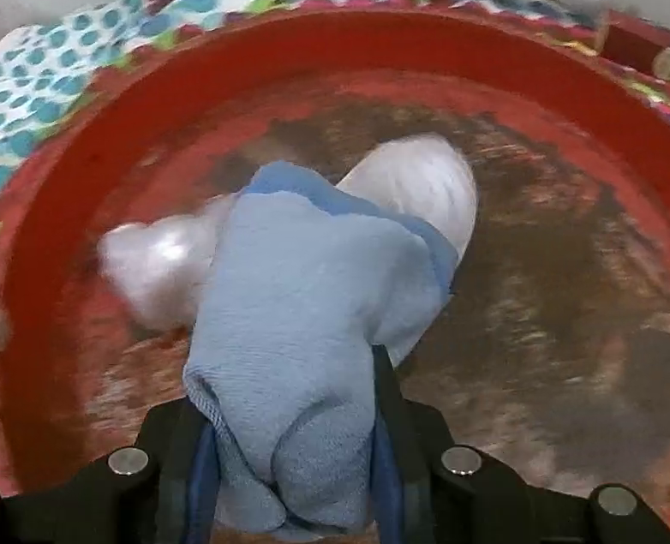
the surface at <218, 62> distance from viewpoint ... 23.7 cm
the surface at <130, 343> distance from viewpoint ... 17.8 cm
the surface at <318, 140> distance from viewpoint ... 24.5 cm
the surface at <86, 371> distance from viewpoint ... 17.0 cm
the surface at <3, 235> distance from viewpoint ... 15.4 cm
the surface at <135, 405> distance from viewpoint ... 16.5 cm
